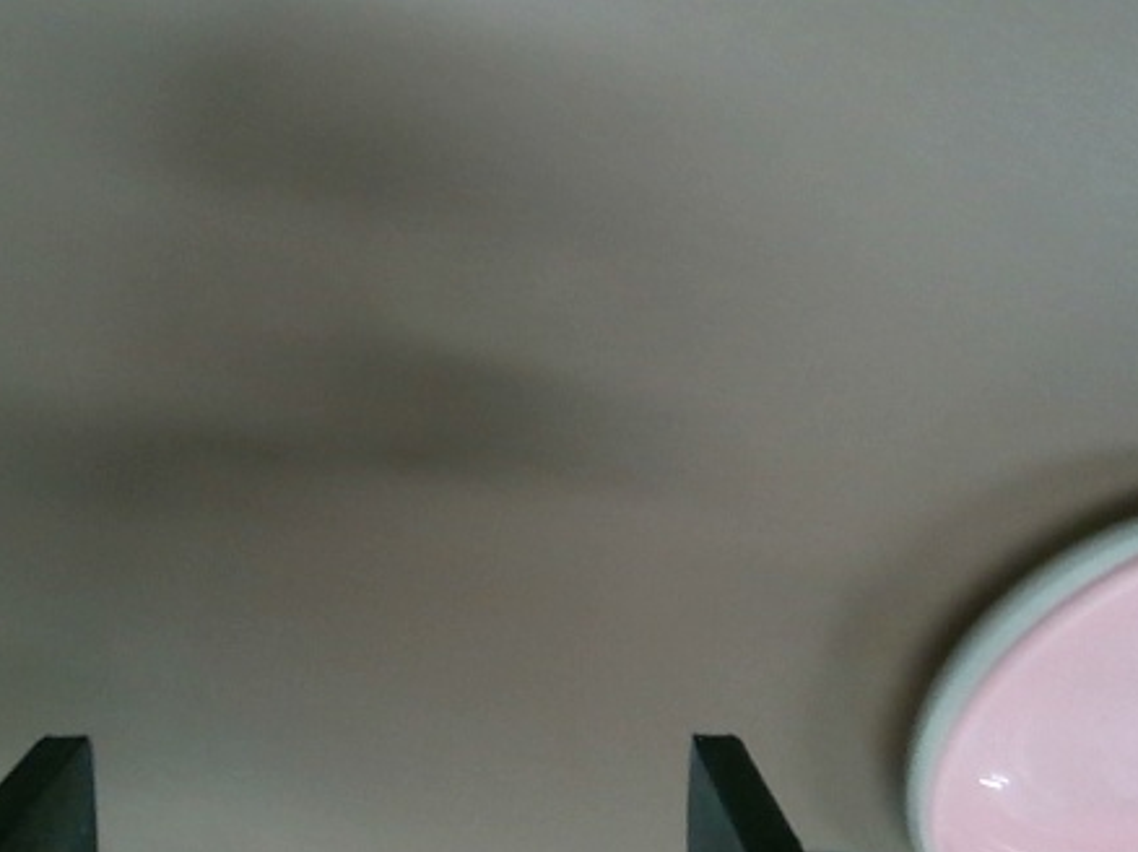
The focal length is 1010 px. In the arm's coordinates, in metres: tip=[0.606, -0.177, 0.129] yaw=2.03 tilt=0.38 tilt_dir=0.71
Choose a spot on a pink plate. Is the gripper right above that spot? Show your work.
Pink plate: pixel (1100, 736)
Going straight down, the gripper lands at: (371, 382)
Error right in the picture ≈ 0.250 m
Error up in the picture ≈ -0.147 m
Picture right, in the arm's axes = (cos(yaw), sin(yaw)) = (cos(2.03), sin(2.03)) = (-0.443, 0.896)
Picture up, in the arm's axes = (-sin(yaw), cos(yaw)) = (-0.896, -0.443)
Move = error right * picture right + error up * picture up = 0.250 * (-0.443, 0.896) + (-0.147) * (-0.896, -0.443) = (0.021, 0.289) m
Target = tip + move = (0.606, -0.177) + (0.021, 0.289) = (0.627, 0.112) m
Distance to move = sqrt(0.021^2 + 0.289^2) = 0.290 m
Lined up (within 0.02 m)? 0.290 >= 0.02, so no
